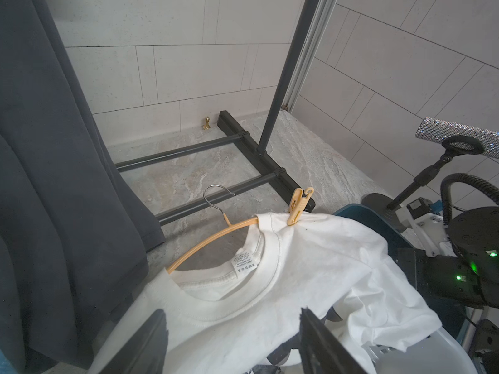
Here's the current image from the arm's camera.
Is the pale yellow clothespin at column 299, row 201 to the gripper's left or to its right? The answer is right.
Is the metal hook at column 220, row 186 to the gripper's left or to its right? The answer is left.
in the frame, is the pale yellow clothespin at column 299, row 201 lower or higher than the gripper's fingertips The pale yellow clothespin at column 299, row 201 is higher in the frame.
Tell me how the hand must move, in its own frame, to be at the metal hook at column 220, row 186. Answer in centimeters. Move the gripper 3.2 centimeters left, 11.1 centimeters down and 37.7 centimeters forward.
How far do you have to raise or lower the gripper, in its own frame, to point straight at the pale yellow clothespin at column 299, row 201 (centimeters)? Move 6.1 centimeters down.
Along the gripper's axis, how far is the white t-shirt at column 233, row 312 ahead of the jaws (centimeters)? That'd be 8.8 centimeters.
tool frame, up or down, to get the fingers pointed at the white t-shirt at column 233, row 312 Shift down.
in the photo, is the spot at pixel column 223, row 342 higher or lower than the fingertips In the photo, the spot at pixel column 223, row 342 appears lower than the fingertips.
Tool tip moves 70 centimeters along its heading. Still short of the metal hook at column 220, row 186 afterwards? no
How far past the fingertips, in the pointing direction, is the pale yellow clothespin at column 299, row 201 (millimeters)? 213 millimeters from the fingertips.
